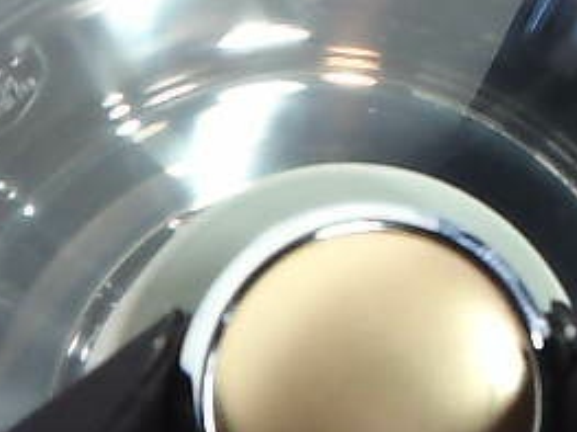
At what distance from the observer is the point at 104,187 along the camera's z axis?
240mm

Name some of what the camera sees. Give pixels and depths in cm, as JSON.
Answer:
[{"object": "lid", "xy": [91, 115], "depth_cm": 22.6}, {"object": "knob", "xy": [369, 398], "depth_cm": 10.9}]

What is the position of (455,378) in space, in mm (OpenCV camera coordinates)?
(18, 18, 110)

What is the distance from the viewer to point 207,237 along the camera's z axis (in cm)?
14.4

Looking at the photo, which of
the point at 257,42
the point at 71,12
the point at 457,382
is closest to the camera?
the point at 457,382

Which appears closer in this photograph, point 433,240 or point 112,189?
point 433,240

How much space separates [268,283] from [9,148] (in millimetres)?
122

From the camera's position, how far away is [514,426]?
11.0 cm

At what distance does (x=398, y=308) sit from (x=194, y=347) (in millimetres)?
25

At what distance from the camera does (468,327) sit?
4.36 inches

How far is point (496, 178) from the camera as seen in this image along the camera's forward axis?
0.258 meters

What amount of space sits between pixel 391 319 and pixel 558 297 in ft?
0.124

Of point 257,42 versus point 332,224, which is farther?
point 257,42

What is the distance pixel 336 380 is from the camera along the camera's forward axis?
110 millimetres

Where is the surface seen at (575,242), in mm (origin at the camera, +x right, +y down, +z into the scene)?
(75, 7, 258)

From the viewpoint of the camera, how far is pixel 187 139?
0.240 metres

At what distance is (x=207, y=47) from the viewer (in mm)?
228
